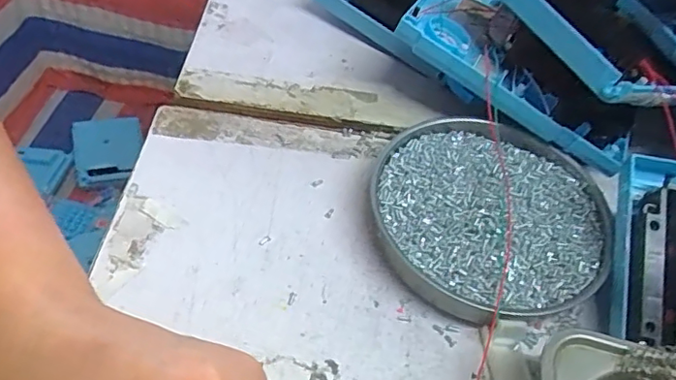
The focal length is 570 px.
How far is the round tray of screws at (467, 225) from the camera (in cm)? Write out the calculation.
Endpoints: (372, 220), (611, 220)
Actual span ≈ 13.9 cm
Span in the image = 611 − 372 = 239 px
Depth = focal length × actual span / span in the image = 570 × 13.9 / 239 = 33.2 cm
